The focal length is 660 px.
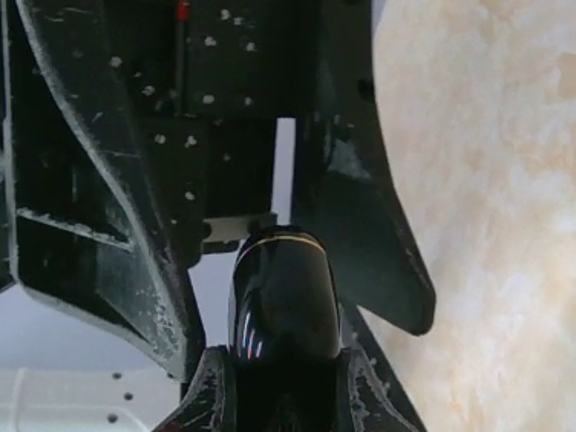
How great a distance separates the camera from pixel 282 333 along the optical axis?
124 mm

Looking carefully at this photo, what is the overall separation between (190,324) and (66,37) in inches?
3.15

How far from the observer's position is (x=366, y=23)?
222 mm

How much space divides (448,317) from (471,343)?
35 millimetres

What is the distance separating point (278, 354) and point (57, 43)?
10.0 centimetres

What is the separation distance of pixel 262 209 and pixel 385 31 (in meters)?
0.445

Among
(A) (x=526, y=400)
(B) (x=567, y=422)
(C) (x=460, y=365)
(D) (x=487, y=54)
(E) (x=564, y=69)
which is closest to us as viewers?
(B) (x=567, y=422)

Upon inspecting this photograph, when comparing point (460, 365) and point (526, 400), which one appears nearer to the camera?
point (526, 400)

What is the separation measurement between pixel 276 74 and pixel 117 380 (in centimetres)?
33.2

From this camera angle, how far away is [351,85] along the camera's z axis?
0.212 m

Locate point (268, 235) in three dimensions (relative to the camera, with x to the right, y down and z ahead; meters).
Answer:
(-0.004, 0.004, 0.142)

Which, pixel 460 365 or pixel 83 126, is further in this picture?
pixel 460 365

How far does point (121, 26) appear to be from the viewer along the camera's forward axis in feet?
0.674

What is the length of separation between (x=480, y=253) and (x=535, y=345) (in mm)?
83

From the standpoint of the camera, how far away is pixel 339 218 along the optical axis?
0.675ft

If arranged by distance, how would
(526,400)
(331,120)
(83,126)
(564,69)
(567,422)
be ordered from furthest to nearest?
(564,69)
(526,400)
(567,422)
(331,120)
(83,126)

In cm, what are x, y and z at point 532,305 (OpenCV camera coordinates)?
(13.6, 5.0, 36.0)

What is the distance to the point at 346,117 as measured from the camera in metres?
0.205

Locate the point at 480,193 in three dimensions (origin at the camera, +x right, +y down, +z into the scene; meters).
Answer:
(0.126, -0.014, 0.431)

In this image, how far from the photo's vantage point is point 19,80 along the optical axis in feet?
0.595

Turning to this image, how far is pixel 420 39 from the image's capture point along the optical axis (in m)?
0.562

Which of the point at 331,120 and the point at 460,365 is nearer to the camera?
the point at 331,120

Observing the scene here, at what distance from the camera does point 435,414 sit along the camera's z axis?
43.0cm
